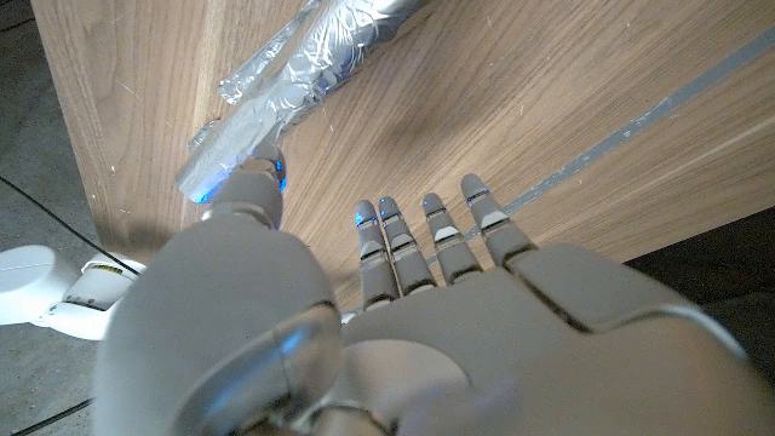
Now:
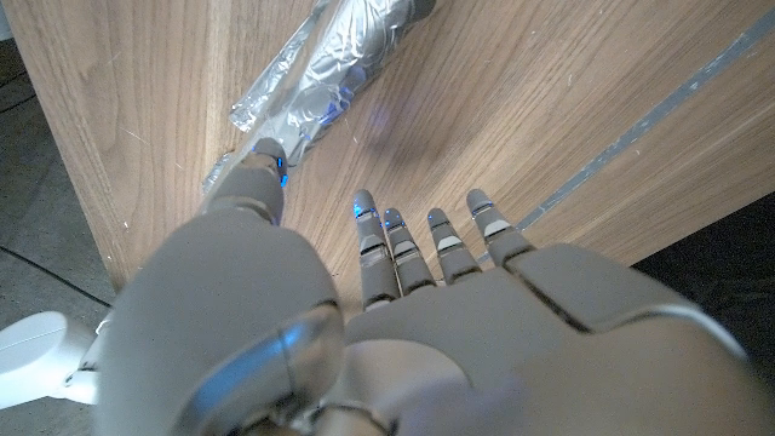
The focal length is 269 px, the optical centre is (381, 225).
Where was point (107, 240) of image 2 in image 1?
[93, 180]
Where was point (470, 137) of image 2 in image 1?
[434, 143]
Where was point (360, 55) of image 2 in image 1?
[331, 62]
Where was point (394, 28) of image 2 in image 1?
[361, 46]
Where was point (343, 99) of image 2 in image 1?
[316, 95]
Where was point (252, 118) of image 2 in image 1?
[239, 93]
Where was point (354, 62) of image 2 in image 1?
[326, 67]
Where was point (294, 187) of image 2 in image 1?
hidden
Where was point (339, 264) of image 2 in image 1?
[311, 237]
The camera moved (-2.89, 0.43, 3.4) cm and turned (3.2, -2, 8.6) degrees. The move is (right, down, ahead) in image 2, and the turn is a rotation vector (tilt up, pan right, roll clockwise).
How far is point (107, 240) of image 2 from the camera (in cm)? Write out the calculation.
Match in image 1: (93, 180)
Lens distortion: small
Corrected for the turn = (93, 180) rotated by (-3.2, 2, -8.6) degrees = (111, 238)
Parallax in x = 111 - 107 = 4 px, too small to triangulate
Estimated depth: about 31.5 cm
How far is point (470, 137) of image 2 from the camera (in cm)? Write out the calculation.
Match in image 1: (434, 143)
Lens distortion: small
Corrected for the turn = (434, 143) rotated by (-3.2, 2, -8.6) degrees = (431, 151)
Parallax in x = 431 - 470 = -39 px
Pixels from centre = 431 - 381 = 50 px
Depth = (focal length * move right - pixels from centre * move ahead) / parallax = (269 * (-2.89) - 50 * 3.4) / (-39) = (-777.41 - 170) / (-39) = -947.41 / (-39) = 24.3 cm
